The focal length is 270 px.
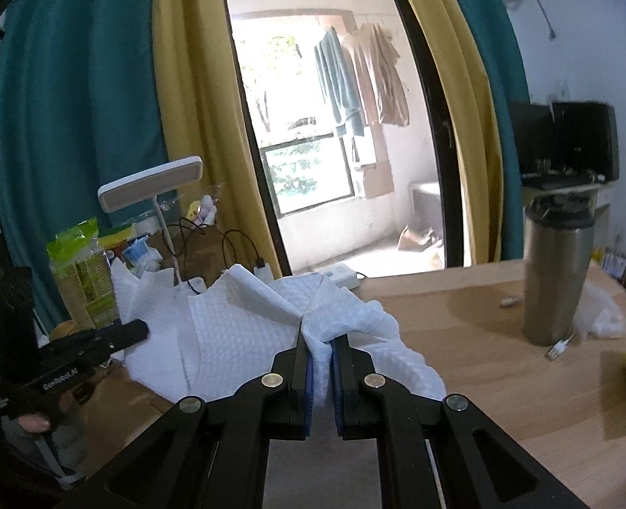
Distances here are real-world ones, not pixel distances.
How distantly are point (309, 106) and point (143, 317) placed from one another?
1867 millimetres

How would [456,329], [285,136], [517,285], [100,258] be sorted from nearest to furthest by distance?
[456,329] < [517,285] < [100,258] < [285,136]

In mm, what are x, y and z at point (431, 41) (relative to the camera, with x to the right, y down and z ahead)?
(398, -735, 633)

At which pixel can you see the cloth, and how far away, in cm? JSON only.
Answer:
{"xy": [237, 321], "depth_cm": 14.0}

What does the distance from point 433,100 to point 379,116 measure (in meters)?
0.625

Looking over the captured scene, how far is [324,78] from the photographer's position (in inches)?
56.41

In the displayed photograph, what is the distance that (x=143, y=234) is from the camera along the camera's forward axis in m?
0.598

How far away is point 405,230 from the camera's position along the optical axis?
2.495 metres

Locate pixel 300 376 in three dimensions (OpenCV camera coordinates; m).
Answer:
(-0.004, 0.040, 0.081)

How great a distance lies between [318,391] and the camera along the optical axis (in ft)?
0.326

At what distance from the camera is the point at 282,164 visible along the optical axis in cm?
223.6

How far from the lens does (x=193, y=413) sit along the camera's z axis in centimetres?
6.1

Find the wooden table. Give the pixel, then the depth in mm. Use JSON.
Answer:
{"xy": [476, 321], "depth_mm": 308}

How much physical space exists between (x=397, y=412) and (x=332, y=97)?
5.665ft

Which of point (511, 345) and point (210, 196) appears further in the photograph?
point (210, 196)

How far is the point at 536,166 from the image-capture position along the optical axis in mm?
1023

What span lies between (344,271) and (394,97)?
137.3cm

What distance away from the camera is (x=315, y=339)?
10.4 centimetres

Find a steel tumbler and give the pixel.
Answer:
(554, 277)

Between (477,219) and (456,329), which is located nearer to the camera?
(456,329)
